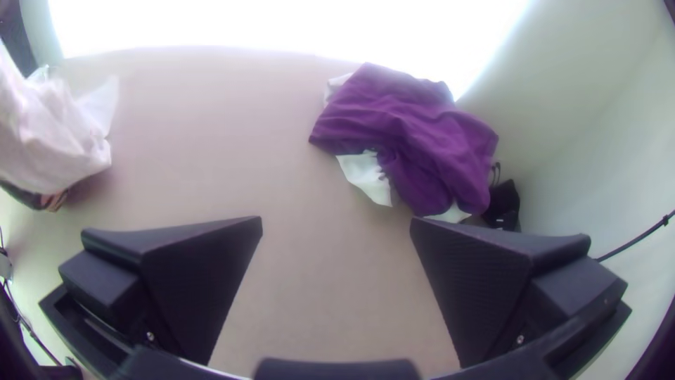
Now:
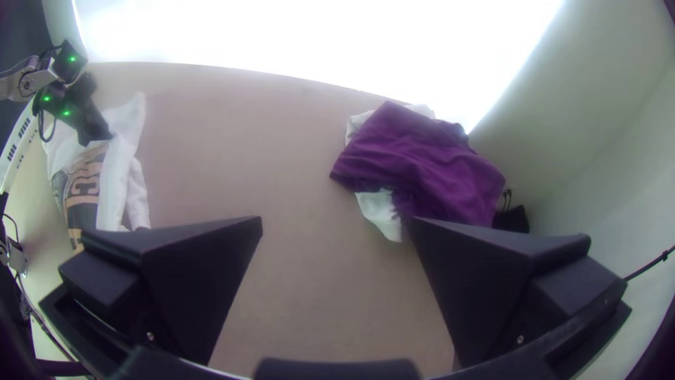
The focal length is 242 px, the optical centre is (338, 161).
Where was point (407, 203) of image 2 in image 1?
[394, 162]
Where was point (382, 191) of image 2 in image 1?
[366, 153]
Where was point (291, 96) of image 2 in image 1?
[266, 65]
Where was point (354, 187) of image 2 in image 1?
[335, 150]
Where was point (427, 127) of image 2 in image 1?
[410, 85]
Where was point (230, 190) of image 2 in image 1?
[203, 163]
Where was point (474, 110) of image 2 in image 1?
[461, 78]
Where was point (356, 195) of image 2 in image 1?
[338, 159]
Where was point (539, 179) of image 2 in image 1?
[528, 149]
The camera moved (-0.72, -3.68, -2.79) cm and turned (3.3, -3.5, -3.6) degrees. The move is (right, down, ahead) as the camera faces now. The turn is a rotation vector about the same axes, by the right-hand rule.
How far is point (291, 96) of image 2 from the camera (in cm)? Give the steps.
Same point in image 1: (266, 65)
Lens distortion: too large to triangulate
Estimated depth ≈ 50.0 cm
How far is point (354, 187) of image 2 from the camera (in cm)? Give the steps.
Same point in image 1: (335, 150)
Lens distortion: small
Without the rotation = (335, 150) rotated by (-3.3, 3.5, 3.6) degrees = (350, 164)
Parallax in y = 164 - 187 = -23 px
Pixels from centre = 164 - 161 = 3 px
Depth = (focal length * move down - pixels from centre * move ahead) / parallax = (242 * (-3.68) - 3 * (-2.79)) / (-23) = (-890.56 - (-8.37)) / (-23) = -882.19 / (-23) = 38.4 cm
